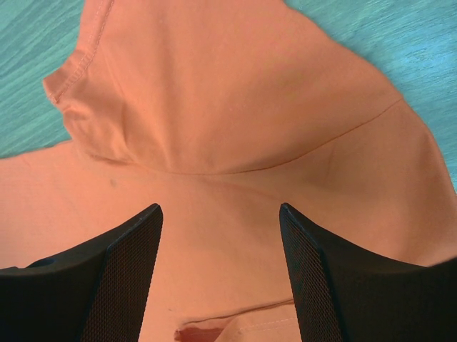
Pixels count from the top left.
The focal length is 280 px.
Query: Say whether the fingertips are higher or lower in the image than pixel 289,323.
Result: Higher.
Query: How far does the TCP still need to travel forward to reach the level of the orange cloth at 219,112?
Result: Approx. 2.7 in.
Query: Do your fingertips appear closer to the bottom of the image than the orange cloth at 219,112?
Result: Yes.
